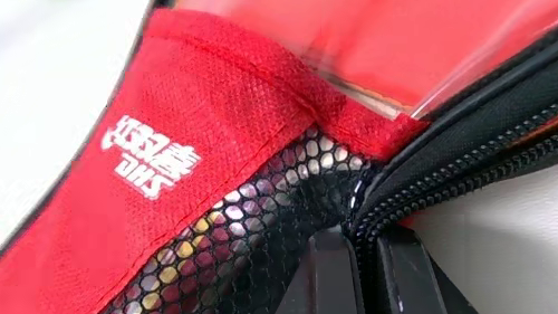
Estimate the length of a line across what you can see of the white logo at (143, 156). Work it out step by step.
Actual size ≈ 1.5 cm
Endpoints: (126, 180), (161, 134)
Size in pixels = sqrt((161 - 126)^2 + (180 - 134)^2) = 58 px
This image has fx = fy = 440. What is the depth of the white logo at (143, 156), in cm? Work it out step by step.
Distance from the camera = focal length * actual size / size in pixels = 440 * 1.5 / 58 = 11.4 cm
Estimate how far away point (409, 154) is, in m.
0.083
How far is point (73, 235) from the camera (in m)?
0.112
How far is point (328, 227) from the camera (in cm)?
9.3
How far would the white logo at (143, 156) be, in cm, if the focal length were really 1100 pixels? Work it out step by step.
Distance from the camera = focal length * actual size / size in pixels = 1100 * 1.5 / 58 = 28.4 cm
